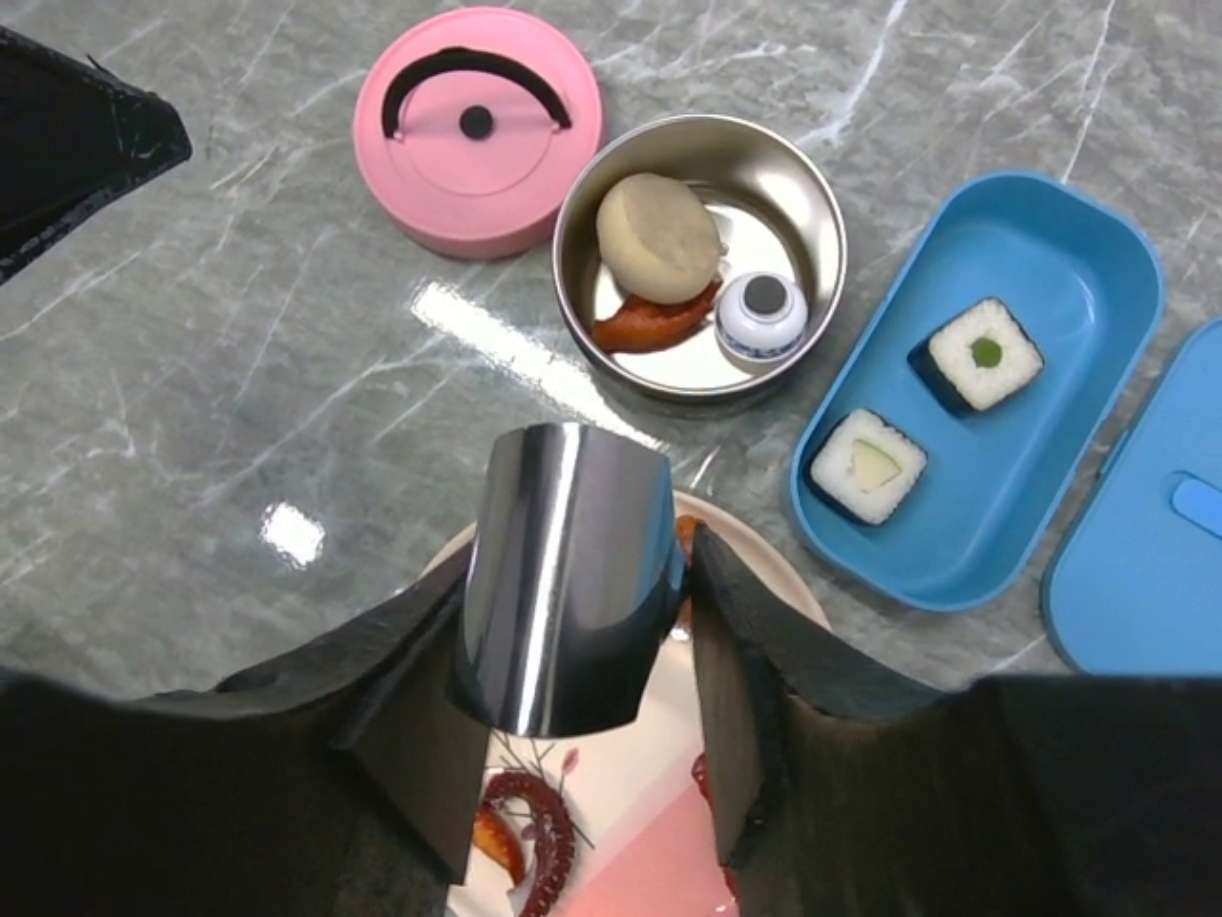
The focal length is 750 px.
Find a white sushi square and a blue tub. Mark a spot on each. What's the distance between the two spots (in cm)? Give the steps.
White sushi square: pixel (867, 467), depth ≈ 32.2 cm
Blue tub: pixel (1016, 237), depth ≈ 35.1 cm
Offset in the image plane ≈ 13.4 cm
Depth offset = 35.1 − 32.2 = 2.9 cm
Straight-line distance = √(offset in the image plane² + depth offset²) = √(13.4² + 2.9²) = 13.7 cm
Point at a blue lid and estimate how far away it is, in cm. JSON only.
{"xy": [1135, 574], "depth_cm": 33.0}
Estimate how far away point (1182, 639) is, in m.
0.326
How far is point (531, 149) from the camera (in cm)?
35.9
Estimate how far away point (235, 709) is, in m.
0.060
